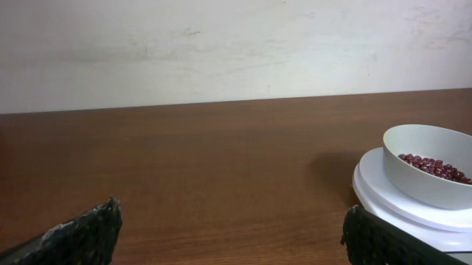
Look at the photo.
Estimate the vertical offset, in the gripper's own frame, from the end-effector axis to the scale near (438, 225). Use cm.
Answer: Move 12.4 cm down.
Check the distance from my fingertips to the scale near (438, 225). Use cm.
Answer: I'd put it at 26.9 cm.
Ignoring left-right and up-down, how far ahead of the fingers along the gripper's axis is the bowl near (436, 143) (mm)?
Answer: Roughly 205 mm.
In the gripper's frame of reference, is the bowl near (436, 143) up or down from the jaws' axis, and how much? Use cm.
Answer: Shift 7.7 cm down.
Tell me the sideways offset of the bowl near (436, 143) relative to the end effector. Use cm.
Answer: Looks like 26.5 cm right.
